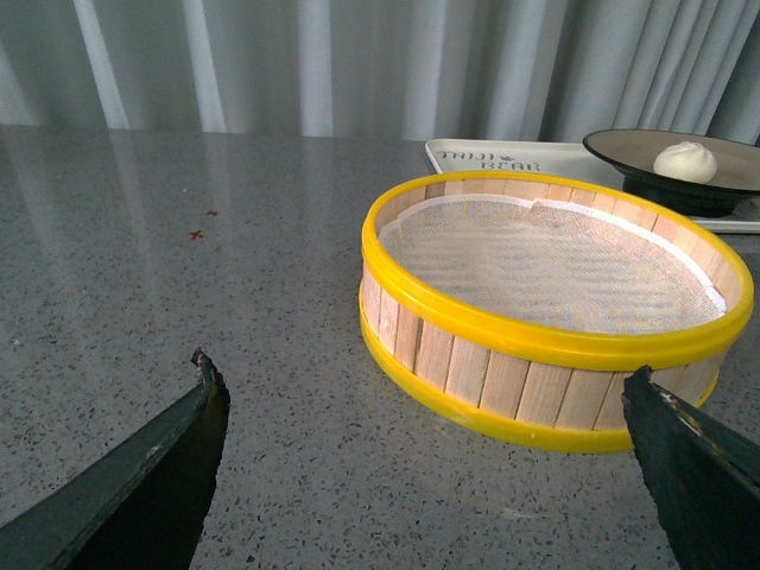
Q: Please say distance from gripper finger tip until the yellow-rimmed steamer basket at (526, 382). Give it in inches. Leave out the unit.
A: 4.8
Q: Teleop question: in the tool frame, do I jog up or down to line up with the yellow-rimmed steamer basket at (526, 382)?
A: down
